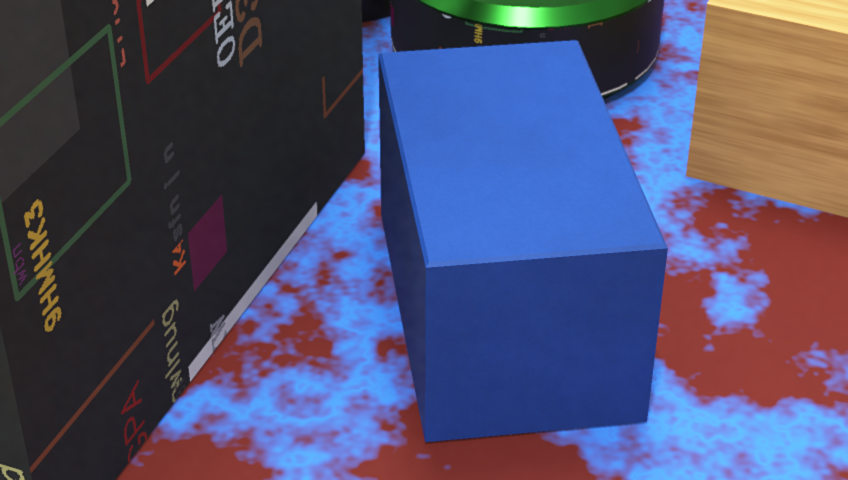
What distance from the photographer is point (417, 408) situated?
362 mm

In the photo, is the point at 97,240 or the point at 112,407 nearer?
the point at 97,240

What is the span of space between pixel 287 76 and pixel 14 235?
4.54 inches

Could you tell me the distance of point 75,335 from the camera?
31.1 cm

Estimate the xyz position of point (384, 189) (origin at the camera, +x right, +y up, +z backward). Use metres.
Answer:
(-0.010, 0.013, -0.406)

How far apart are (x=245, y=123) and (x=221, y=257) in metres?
0.032

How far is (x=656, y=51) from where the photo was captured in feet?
1.579

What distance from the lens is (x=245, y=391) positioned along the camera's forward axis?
36.7 centimetres

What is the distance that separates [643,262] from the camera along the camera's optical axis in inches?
12.96

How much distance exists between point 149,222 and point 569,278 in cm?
9.0

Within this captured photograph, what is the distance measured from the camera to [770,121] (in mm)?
418

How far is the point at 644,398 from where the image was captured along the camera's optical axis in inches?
13.90

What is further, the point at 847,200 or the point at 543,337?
the point at 847,200

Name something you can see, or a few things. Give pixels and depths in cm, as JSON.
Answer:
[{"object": "box", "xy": [516, 242], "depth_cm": 32.8}]

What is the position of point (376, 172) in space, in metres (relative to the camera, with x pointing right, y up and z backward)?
(-0.013, 0.019, -0.441)

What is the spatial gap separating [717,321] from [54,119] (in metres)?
0.179

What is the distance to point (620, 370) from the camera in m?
0.347

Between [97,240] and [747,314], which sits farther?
[747,314]
